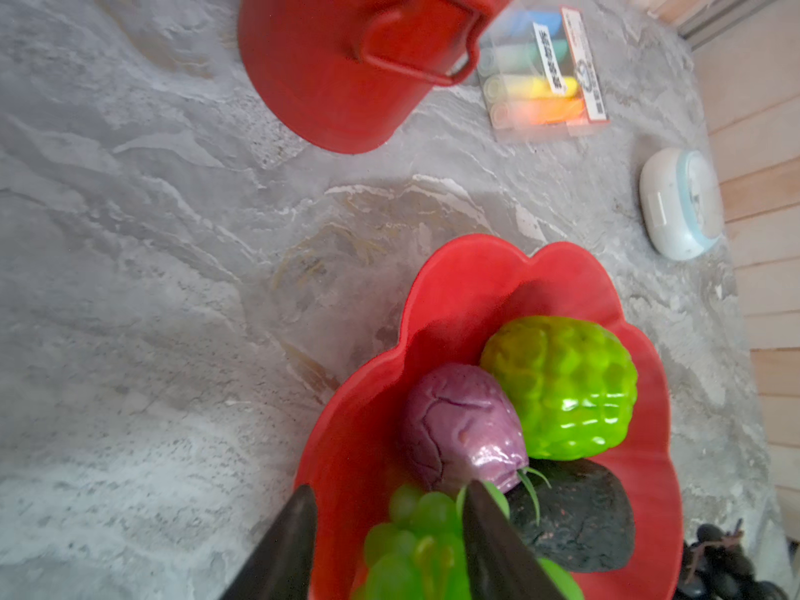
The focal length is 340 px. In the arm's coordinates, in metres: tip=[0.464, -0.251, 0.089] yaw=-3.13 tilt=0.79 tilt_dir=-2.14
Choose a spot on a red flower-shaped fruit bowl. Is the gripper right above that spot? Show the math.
Red flower-shaped fruit bowl: at (479, 286)
Going straight down, the gripper lands at: (341, 474)
Offset right in the image ≈ 0.073 m
Offset up in the image ≈ 0.073 m
Image right, in the arm's axes = (cos(yaw), sin(yaw)) = (cos(-3.13), sin(-3.13)) = (-1.000, -0.012)
Image up, in the arm's axes = (-sin(yaw), cos(yaw)) = (0.012, -1.000)
Move = offset right × image right + offset up × image up = 0.073 × (-1.000, -0.012) + 0.073 × (0.012, -1.000) = (-0.072, -0.074) m
New position = tip + move = (0.464, -0.251) + (-0.072, -0.074) = (0.392, -0.325) m
Distance to move = √((-0.072)² + (-0.074)²) = 0.103 m
Lined up (within 0.02 m)? 0.103 ≥ 0.02, so no
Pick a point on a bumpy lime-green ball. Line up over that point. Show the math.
Bumpy lime-green ball: at (559, 363)
Going straight down, the gripper lands at: (341, 474)
Offset right in the image ≈ 0.095 m
Offset up in the image ≈ 0.036 m
Image right, in the arm's axes = (cos(yaw), sin(yaw)) = (cos(-3.13), sin(-3.13)) = (-1.000, -0.012)
Image up, in the arm's axes = (-sin(yaw), cos(yaw)) = (0.012, -1.000)
Move = offset right × image right + offset up × image up = 0.095 × (-1.000, -0.012) + 0.036 × (0.012, -1.000) = (-0.095, -0.037) m
New position = tip + move = (0.464, -0.251) + (-0.095, -0.037) = (0.369, -0.288) m
Distance to move = √((-0.095)² + (-0.037)²) = 0.102 m
Already lined up (within 0.02 m)? 0.102 ≥ 0.02, so no
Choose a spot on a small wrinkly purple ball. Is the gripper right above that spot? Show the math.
Small wrinkly purple ball: at (463, 438)
Going straight down, the gripper lands at: (341, 474)
Offset right in the image ≈ 0.045 m
Offset up in the image ≈ 0.008 m
Image right, in the arm's axes = (cos(yaw), sin(yaw)) = (cos(-3.13), sin(-3.13)) = (-1.000, -0.012)
Image up, in the arm's axes = (-sin(yaw), cos(yaw)) = (0.012, -1.000)
Move = offset right × image right + offset up × image up = 0.045 × (-1.000, -0.012) + 0.008 × (0.012, -1.000) = (-0.045, -0.009) m
New position = tip + move = (0.464, -0.251) + (-0.045, -0.009) = (0.419, -0.260) m
Distance to move = √((-0.045)² + (-0.009)²) = 0.046 m
Lined up (within 0.02 m)? 0.046 ≥ 0.02, so no
